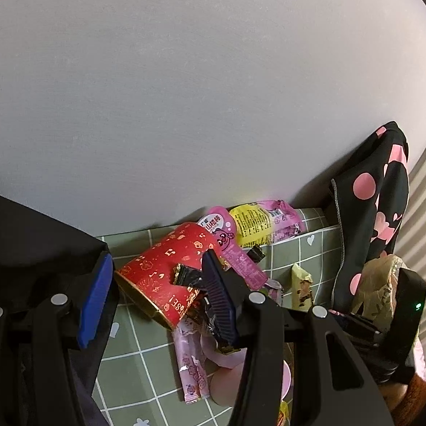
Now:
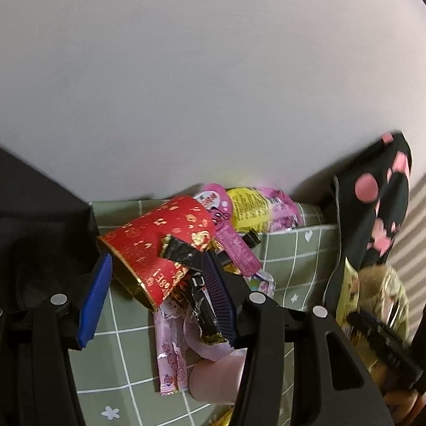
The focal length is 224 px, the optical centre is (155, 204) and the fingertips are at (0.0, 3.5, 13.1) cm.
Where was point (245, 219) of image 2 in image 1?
[249, 235]
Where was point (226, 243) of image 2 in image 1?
[233, 261]
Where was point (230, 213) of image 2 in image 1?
[234, 232]
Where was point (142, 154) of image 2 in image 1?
[147, 189]
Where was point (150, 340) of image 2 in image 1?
[171, 356]
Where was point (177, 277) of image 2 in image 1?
[190, 299]
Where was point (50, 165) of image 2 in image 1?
[62, 209]
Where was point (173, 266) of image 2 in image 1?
[186, 291]
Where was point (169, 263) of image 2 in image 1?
[182, 288]
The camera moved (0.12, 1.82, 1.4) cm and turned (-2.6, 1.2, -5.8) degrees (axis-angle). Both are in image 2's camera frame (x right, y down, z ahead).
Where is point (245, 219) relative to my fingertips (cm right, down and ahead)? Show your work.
In image 1: (249, 235)
Lens distortion: too large to triangulate
Estimated depth ≈ 21.8 cm
Right of the camera ≈ 9.4 cm
Down from the camera ≈ 1.6 cm
From the fingertips = (right, down, depth) − fingertips = (9.4, 1.6, 21.8) − (0.0, 3.5, 13.1) = (9.4, -1.9, 8.7) cm
Would the fingertips close on that exact spot? no
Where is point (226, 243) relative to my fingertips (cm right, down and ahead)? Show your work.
In image 1: (233, 261)
Lens distortion: too large to triangulate
Estimated depth ≈ 19.6 cm
Right of the camera ≈ 6.6 cm
Down from the camera ≈ 3.6 cm
From the fingertips = (right, down, depth) − fingertips = (6.6, 3.6, 19.6) − (0.0, 3.5, 13.1) = (6.6, 0.1, 6.5) cm
Would the fingertips close on that exact spot? no
